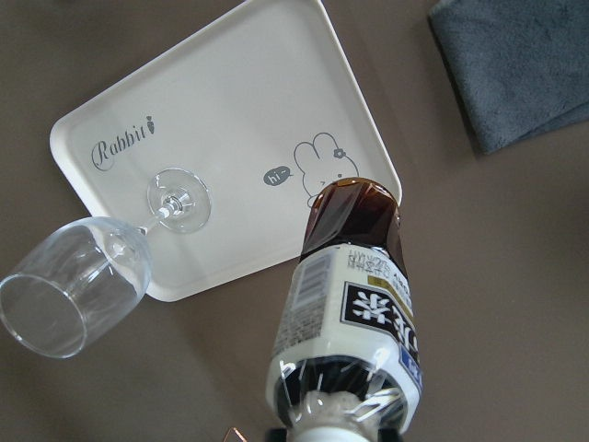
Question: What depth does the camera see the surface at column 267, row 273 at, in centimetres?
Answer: It's about 45.2 cm away.

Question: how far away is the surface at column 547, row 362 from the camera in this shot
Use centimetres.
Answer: The surface at column 547, row 362 sits about 42.7 cm away.

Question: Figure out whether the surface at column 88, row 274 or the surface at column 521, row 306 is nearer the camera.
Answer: Looks like the surface at column 88, row 274.

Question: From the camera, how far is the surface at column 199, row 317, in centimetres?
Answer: Approximately 49.3 cm.

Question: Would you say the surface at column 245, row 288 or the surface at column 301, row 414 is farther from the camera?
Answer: The surface at column 245, row 288.

